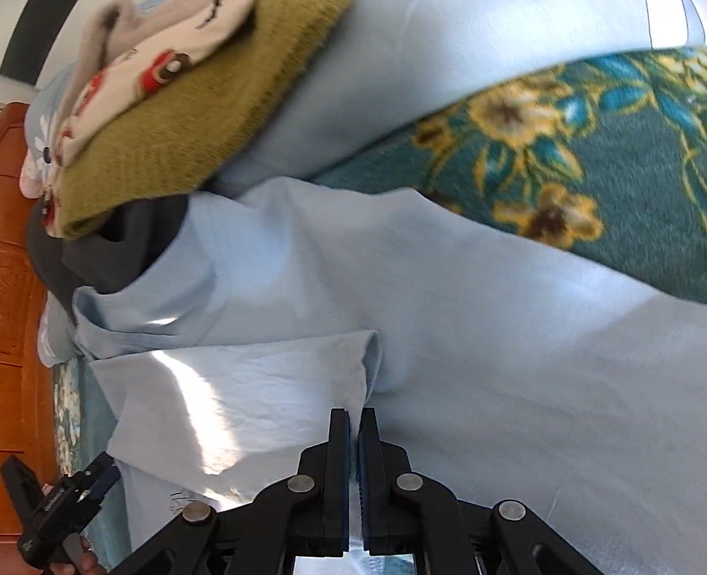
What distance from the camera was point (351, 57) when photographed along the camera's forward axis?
0.436ft

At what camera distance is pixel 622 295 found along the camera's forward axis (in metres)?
0.088

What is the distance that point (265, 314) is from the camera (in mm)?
167

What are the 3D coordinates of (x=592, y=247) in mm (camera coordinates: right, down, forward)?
(86, -18, 98)

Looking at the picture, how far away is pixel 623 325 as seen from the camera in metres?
0.085

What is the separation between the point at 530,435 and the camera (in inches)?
3.74

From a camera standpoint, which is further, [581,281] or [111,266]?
[111,266]

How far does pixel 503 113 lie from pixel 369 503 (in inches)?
6.35

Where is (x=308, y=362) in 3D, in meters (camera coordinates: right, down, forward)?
(-0.019, 0.031, 0.138)

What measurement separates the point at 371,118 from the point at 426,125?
0.089 ft

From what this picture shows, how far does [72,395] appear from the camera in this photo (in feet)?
1.625

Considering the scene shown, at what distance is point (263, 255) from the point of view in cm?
16.7

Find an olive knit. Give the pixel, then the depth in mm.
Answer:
[219,124], 148 mm

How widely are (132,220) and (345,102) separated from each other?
0.443ft

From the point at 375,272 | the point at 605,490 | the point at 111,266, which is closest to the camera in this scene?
the point at 605,490

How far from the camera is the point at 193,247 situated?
178 millimetres

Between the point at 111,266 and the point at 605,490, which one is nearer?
the point at 605,490

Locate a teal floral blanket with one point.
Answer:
(646, 140)

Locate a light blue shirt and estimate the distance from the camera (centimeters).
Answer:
(511, 340), 10.6 centimeters

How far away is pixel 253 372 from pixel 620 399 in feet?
0.501
